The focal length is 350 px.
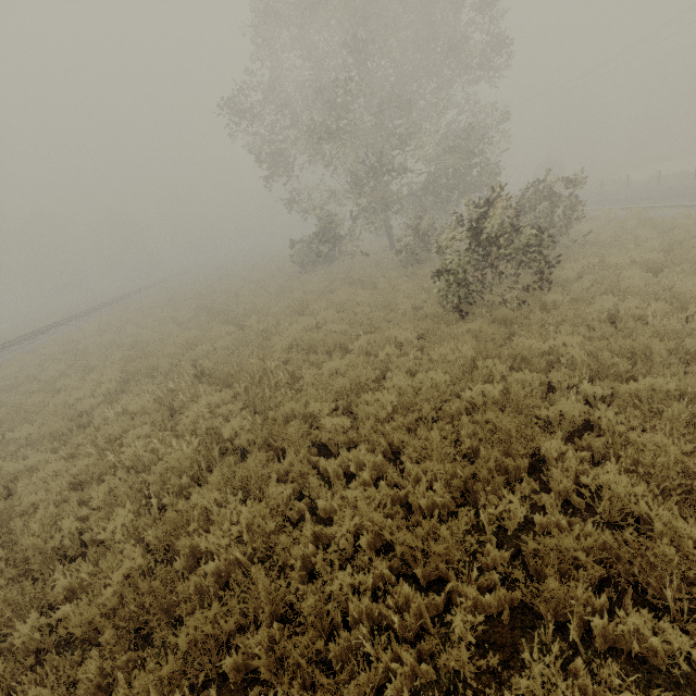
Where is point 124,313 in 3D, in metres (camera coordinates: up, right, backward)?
(2.46, -16.05, -25.00)

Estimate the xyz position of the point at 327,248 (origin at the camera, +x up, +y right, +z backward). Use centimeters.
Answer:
(533, -108, -1862)

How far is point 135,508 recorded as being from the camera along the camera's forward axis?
206 inches

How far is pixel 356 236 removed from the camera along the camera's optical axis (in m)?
17.3

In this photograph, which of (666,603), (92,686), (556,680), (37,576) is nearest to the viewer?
(556,680)

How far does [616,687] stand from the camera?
8.51ft

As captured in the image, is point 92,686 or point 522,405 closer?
point 92,686

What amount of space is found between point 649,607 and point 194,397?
8.79 metres

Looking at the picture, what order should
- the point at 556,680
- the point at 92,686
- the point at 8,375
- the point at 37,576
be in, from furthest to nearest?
the point at 8,375, the point at 37,576, the point at 92,686, the point at 556,680

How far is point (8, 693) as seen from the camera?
3.41 m

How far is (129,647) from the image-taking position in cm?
378

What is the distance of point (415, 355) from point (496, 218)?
13.6ft

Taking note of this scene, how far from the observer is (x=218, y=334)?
45.0 ft

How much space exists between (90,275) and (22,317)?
24.6m

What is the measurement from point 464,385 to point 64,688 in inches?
247

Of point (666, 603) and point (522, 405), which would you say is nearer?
point (666, 603)

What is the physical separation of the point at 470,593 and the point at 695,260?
11478 millimetres

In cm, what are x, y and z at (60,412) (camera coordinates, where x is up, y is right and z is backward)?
(-171, -761, -920)

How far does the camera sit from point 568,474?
4.10 m

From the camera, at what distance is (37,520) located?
5148 mm

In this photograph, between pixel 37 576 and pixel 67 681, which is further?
pixel 37 576
